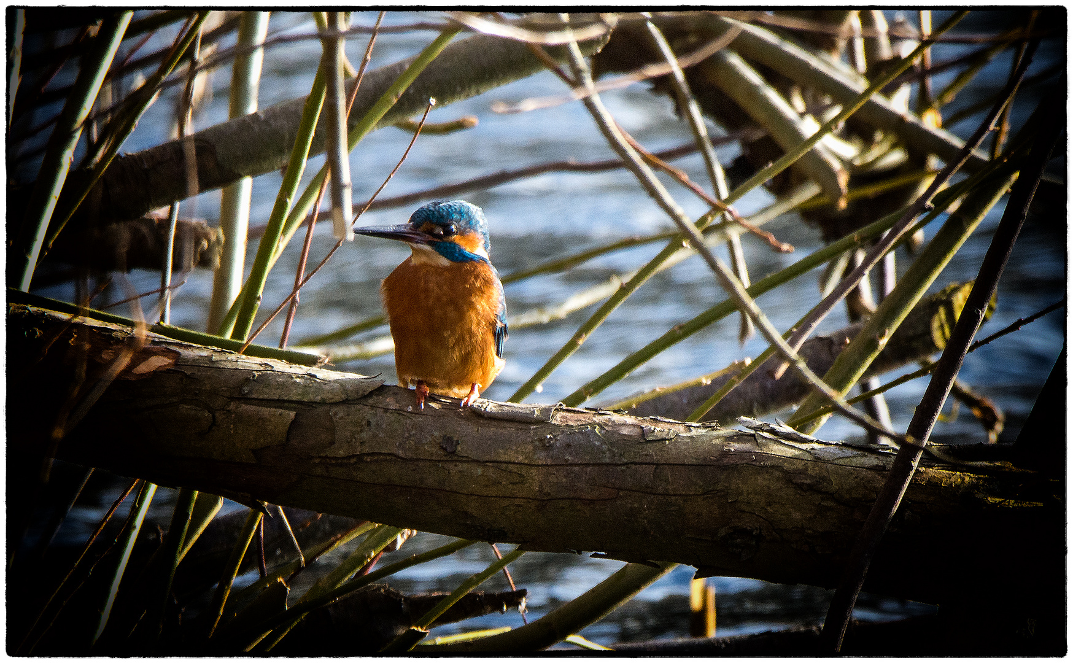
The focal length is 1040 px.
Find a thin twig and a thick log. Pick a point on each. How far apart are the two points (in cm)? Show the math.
Thin twig: pixel (941, 376), depth: about 52.4 cm
Thick log: pixel (526, 470), depth: about 55.8 cm
Difference in the image plane: about 21.7 cm
Depth difference = 55.8 - 52.4 = 3.4 cm
Distance = sqrt(difference in the image plane^2 + depth difference^2) = sqrt(21.7^2 + 3.4^2) = 22.0 cm
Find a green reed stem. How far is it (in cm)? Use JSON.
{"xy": [281, 208], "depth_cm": 58.9}
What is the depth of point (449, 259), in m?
0.717
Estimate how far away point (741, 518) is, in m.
0.544
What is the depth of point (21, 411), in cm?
58.2
